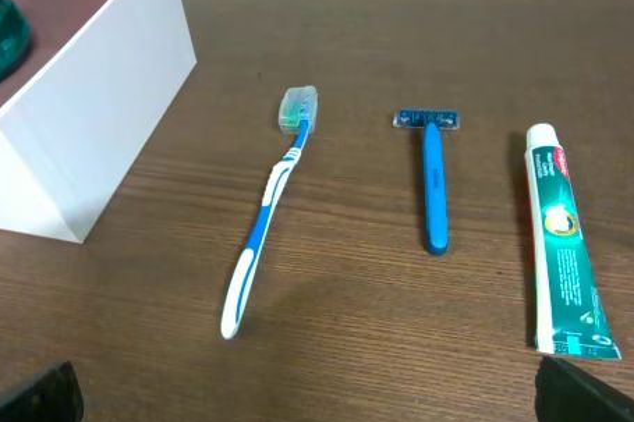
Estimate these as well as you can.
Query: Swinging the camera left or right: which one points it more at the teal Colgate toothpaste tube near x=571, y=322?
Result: right
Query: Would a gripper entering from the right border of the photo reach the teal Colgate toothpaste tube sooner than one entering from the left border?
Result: yes
